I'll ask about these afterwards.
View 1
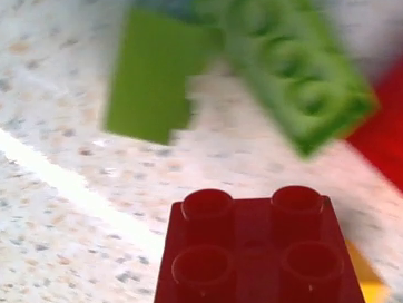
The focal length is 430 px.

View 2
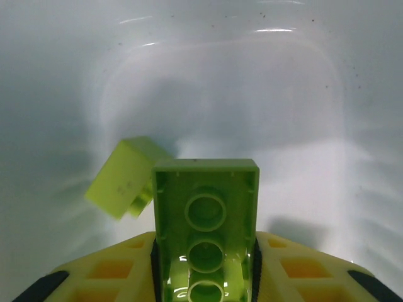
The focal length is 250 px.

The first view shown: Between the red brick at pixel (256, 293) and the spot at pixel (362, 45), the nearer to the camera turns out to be the red brick at pixel (256, 293).
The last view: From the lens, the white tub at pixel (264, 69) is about 0.123 metres away.
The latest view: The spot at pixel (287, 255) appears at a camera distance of 0.070 metres.
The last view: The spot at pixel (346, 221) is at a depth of 0.129 metres.
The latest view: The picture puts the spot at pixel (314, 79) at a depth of 0.122 metres.
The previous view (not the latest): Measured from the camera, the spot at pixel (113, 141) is 0.149 metres away.
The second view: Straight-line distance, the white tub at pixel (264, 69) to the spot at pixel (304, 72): 0.020 metres.
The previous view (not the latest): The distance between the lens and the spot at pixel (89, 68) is 0.140 metres.
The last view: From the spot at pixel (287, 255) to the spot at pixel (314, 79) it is 0.090 metres.
